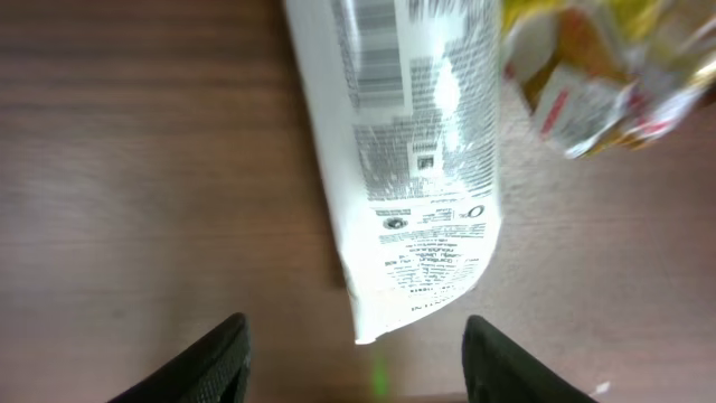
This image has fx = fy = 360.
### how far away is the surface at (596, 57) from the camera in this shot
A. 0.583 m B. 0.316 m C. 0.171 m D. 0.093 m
D.

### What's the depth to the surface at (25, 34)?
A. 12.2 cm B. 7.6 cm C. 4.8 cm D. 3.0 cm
A.

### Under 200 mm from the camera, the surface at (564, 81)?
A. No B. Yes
B.

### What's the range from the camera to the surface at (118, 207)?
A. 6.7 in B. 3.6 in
A.

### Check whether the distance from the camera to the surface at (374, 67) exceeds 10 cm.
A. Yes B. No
B.

